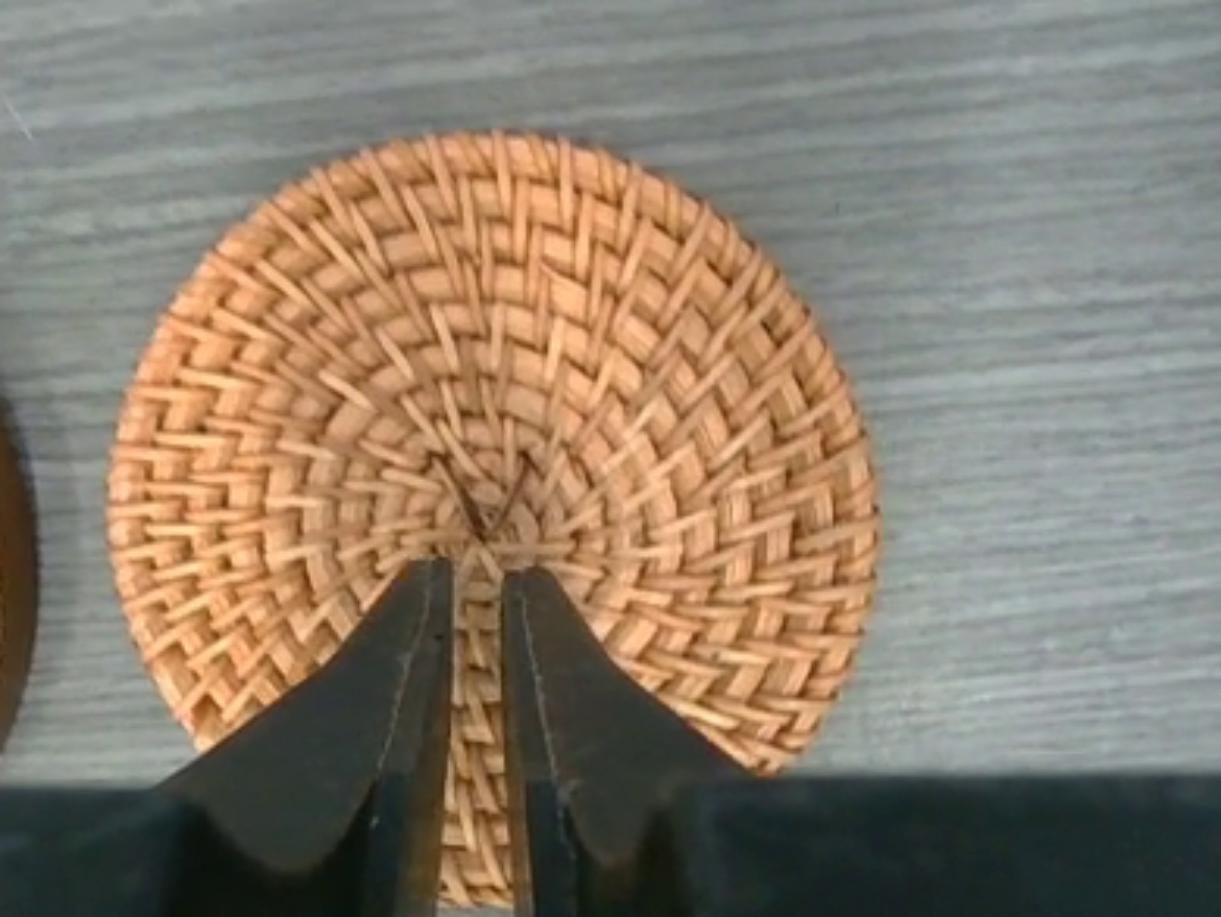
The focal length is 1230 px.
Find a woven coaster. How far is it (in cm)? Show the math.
Pixel: (496, 352)
Endpoints: (151, 666), (817, 333)
Apparent size = sqrt((817 - 151)^2 + (666 - 333)^2) = 745 px
Real size: about 9.4 cm
Depth = focal length * real size / apparent size = 1230 * 9.4 / 745 = 15.5 cm
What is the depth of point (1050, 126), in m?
0.154
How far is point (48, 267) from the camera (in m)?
0.161
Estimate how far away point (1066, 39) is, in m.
0.153
